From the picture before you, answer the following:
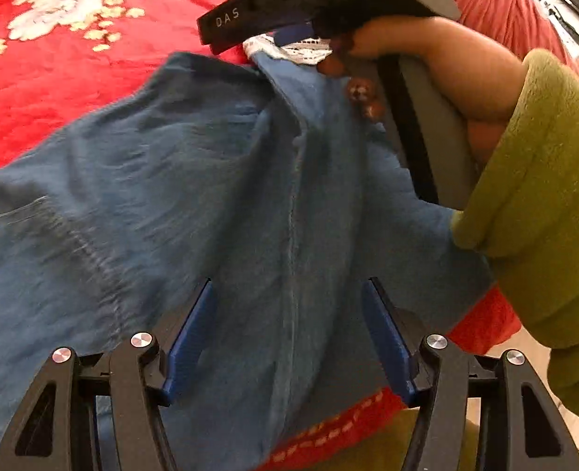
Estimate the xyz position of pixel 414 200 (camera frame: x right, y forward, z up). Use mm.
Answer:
(84, 182, 22)

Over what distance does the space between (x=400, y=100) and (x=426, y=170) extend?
0.123 ft

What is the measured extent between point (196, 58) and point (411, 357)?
0.657 feet

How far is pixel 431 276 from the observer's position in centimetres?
16.1

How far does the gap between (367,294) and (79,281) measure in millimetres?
123

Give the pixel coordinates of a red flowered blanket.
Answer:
[54,70]

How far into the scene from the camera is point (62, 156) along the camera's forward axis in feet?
0.383

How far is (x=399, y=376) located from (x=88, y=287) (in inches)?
4.87

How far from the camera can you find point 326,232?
5.53 inches

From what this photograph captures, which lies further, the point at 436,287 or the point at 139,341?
the point at 436,287

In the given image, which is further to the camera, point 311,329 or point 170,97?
point 170,97

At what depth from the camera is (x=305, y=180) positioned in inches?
5.52

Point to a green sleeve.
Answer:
[569, 220]

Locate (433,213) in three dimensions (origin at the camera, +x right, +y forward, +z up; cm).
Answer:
(10.0, 18.2, 1.4)

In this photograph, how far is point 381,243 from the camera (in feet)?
0.527

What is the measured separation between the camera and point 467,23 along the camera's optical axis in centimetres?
46.0

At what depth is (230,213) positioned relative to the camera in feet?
0.440

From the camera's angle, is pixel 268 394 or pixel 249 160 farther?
pixel 249 160

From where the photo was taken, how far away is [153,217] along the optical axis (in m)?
0.127
